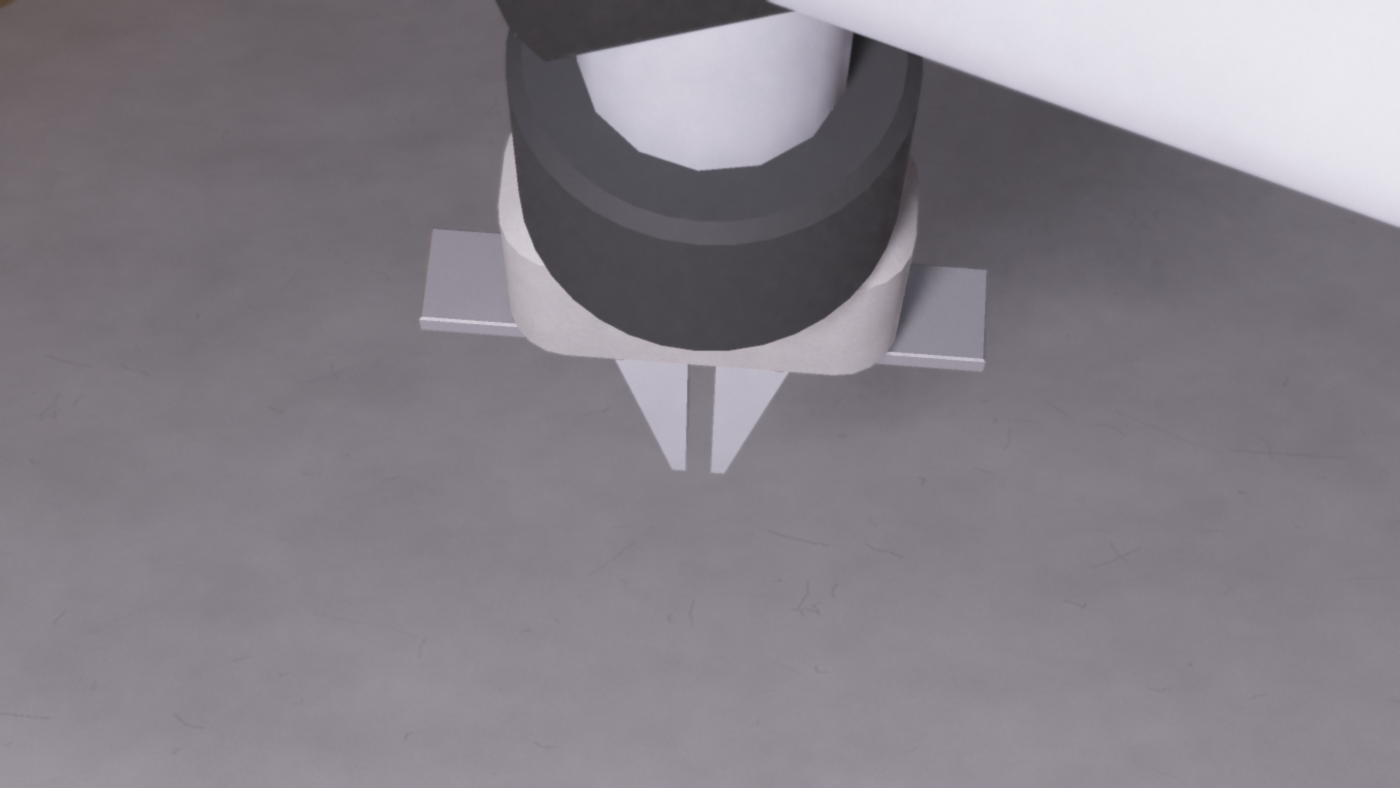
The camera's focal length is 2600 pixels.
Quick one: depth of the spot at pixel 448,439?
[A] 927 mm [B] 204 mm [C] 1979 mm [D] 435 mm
A

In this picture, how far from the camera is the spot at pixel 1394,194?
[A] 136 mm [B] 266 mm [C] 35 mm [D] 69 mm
B

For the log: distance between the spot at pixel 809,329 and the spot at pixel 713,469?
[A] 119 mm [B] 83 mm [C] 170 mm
A

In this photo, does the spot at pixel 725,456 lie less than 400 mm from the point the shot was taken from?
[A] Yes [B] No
B

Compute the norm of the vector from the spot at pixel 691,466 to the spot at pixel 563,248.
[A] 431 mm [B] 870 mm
A

